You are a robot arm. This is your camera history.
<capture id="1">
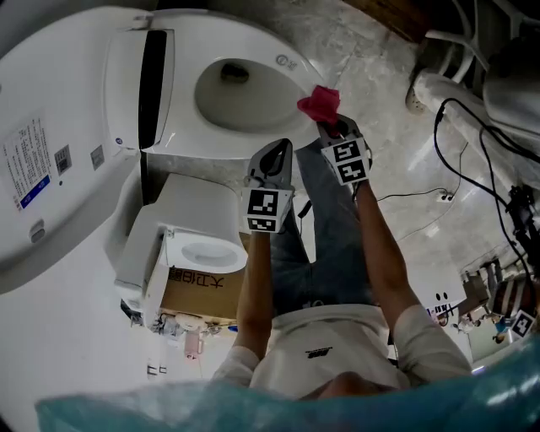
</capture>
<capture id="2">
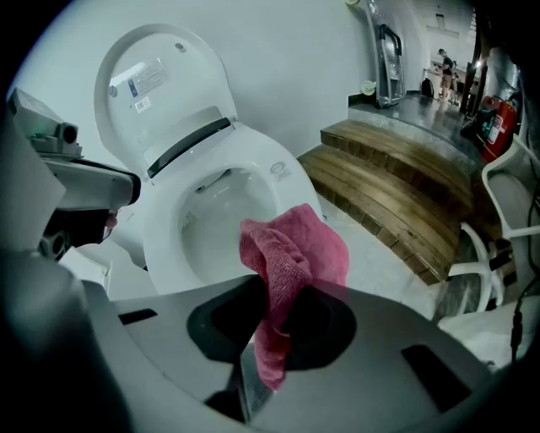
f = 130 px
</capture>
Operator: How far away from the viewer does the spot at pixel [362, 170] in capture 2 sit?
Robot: ~24.3 inches
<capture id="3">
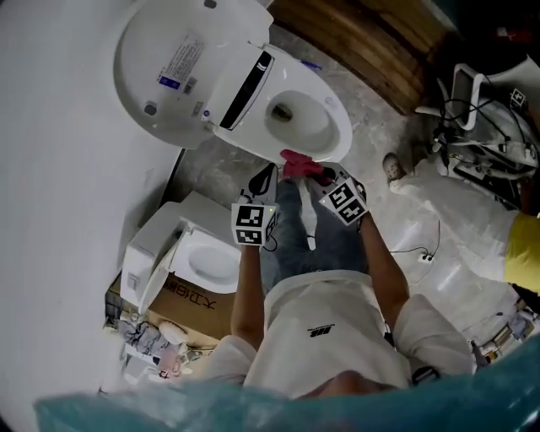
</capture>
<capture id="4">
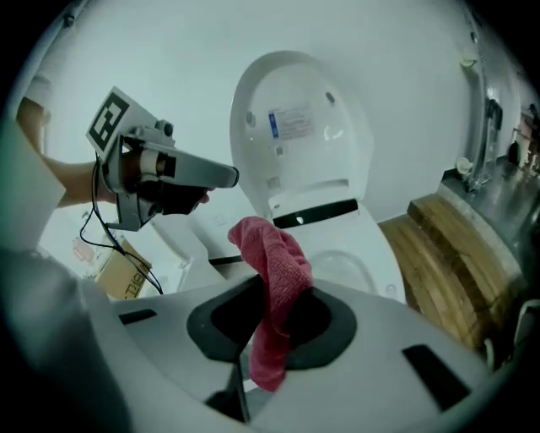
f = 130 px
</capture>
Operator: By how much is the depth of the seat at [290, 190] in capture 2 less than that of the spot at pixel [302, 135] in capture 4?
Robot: 7.9 inches
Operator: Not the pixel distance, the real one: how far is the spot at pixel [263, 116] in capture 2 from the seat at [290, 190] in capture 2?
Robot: ~24.7 inches
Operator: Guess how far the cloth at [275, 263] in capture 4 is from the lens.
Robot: ~3.2 inches
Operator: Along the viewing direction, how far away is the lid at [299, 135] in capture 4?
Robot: ~15.0 inches
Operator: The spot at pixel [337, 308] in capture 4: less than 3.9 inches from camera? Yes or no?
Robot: Yes
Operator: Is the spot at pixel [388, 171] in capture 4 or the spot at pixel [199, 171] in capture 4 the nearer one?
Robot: The spot at pixel [199, 171] in capture 4
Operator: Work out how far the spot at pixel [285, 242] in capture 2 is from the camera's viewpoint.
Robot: ~3.8 inches
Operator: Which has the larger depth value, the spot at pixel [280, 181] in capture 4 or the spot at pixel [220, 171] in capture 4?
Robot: The spot at pixel [280, 181] in capture 4
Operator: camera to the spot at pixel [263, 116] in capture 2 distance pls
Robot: ~22.8 inches
